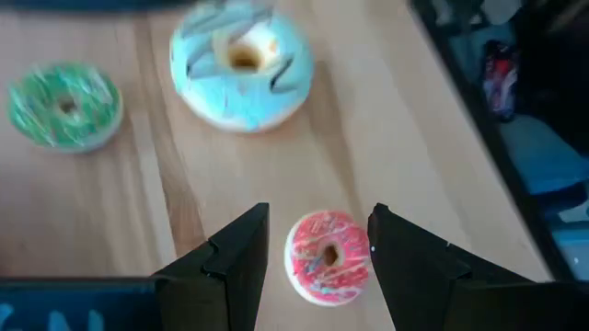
[request] Guess how far the surface at (17, 211) is from the lens. [centimetres] No need to be exact. Leave out the unit.
[reply] 14
[request] What's the spatial distance between the surface at (300, 301) and the surface at (371, 58)? [centimetres] No need to be exact. Leave out the unit.
[reply] 18
[request] Depth of the surface at (414, 16) from the viewer? [centimetres] No need to be exact. Leave out the unit.
[reply] 26
[request] Camera distance of the surface at (435, 229)? [centimetres] No need to be exact. Leave out the unit.
[reply] 19
[request] The surface at (17, 211) is how far from the surface at (414, 16)? [centimetres] No need to be exact. Leave out the unit.
[reply] 31
[request] The surface at (435, 229) from the surface at (462, 198), distance? [centimetres] No need to be exact. Leave out the unit.
[reply] 3
[request] Pick the nearer of the surface at (300, 301) and the surface at (462, 198).
[reply] surface at (300, 301)
